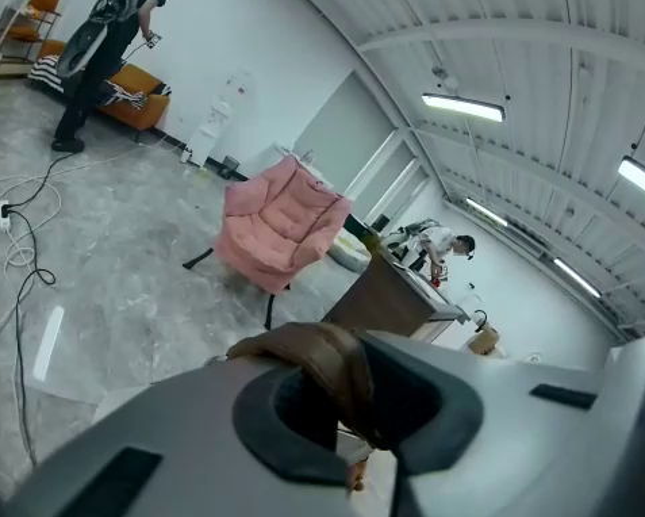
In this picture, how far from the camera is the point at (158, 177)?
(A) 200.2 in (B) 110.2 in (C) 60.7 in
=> C
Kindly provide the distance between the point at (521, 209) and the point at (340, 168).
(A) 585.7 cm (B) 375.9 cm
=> B
